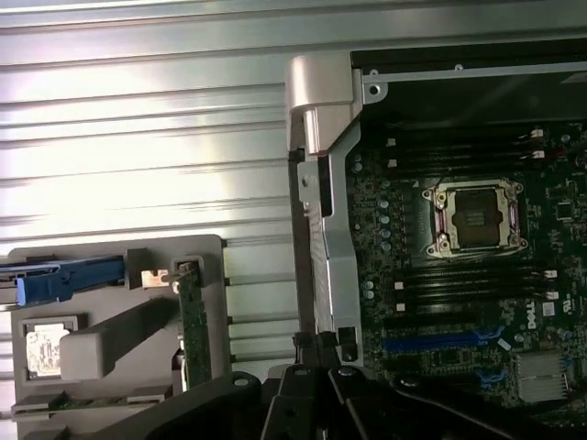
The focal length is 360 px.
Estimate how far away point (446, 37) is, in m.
0.37
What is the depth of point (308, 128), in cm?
21.4
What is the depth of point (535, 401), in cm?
34.8
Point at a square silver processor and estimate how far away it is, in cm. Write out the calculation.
Position in the image: (475, 211)
Edges: (433, 222), (518, 215)
Apparent span = √((518 - 433)² + (222 - 215)²) = 85 px
True span ≈ 8.6 cm
Depth = focal length · true span / apparent span = 360 · 8.6 / 85 = 36.4 cm
